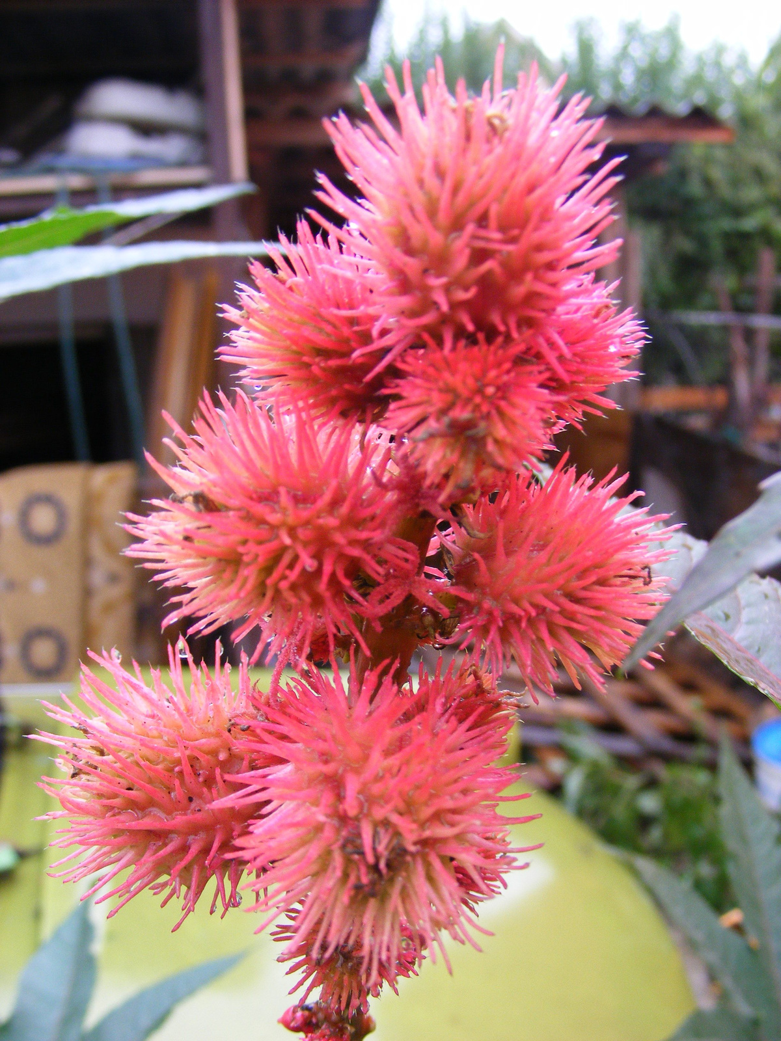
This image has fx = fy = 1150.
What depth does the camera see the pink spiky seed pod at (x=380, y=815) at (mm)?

Somewhere near 137 millimeters.

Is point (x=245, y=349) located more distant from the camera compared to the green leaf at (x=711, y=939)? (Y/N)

N

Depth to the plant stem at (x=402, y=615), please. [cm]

Somewhere near 14.5 centimeters.

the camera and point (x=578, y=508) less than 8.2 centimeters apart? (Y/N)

N

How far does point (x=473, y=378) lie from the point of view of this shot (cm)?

The camera is 13.6 centimeters from point (x=473, y=378).

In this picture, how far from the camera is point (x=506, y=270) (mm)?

Depth: 137 millimeters.

